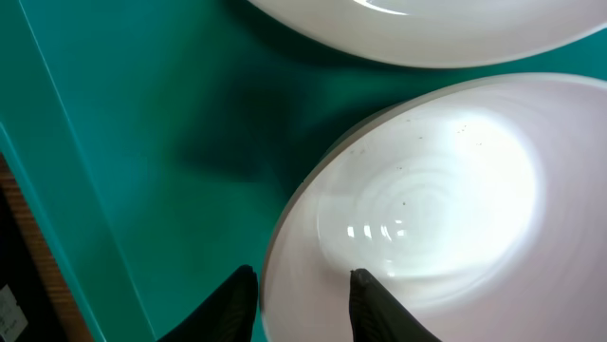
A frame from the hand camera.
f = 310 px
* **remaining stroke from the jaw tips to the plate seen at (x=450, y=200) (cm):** 3
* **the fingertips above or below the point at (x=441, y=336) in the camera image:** above
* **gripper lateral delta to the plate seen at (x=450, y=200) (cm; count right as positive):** 6
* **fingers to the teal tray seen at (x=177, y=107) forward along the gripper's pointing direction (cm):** 4
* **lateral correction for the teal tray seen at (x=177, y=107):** left
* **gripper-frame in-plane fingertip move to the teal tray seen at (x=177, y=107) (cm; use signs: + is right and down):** [-5, -4]
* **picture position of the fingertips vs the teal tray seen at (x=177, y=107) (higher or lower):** lower
